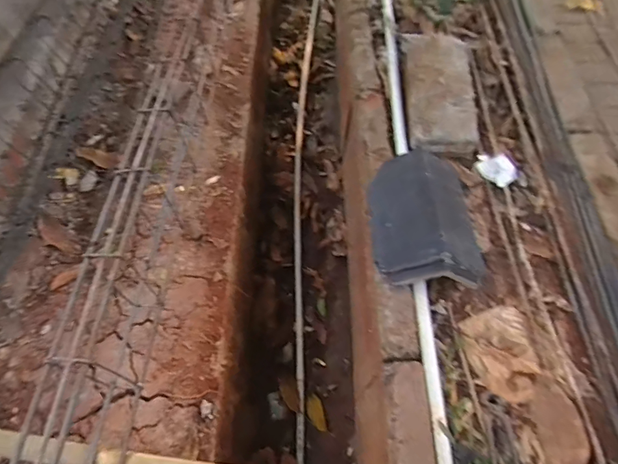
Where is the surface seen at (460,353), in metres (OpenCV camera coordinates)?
(0.313, 0.253, 0.911)

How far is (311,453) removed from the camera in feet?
4.21

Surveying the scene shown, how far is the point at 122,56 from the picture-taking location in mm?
1428

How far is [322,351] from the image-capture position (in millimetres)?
1451

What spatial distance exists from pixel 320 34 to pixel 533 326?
181.4cm

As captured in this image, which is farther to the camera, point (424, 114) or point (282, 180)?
point (282, 180)

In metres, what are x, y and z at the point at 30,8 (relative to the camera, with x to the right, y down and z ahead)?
(-0.815, -0.654, 1.186)

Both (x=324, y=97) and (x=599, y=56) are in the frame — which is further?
(x=324, y=97)

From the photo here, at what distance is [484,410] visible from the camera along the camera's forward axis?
850 millimetres

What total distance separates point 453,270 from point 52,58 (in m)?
1.32

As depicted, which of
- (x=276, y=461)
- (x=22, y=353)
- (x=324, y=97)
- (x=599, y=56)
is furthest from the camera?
(x=324, y=97)

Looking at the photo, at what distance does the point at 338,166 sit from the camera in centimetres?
181.0

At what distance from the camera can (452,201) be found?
1054mm

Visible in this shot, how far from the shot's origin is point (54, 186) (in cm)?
121.3

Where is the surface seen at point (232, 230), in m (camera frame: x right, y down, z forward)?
(-0.232, -0.005, 1.258)

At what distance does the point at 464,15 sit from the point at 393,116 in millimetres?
473

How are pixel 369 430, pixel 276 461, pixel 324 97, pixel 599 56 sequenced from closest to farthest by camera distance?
pixel 369 430 < pixel 276 461 < pixel 599 56 < pixel 324 97

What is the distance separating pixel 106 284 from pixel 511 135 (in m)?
1.08

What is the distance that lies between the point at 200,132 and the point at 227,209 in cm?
26.6

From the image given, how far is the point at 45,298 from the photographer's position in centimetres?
104.3

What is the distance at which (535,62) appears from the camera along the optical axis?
1.20 metres

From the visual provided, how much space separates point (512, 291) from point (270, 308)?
778 millimetres

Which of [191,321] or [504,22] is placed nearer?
[191,321]
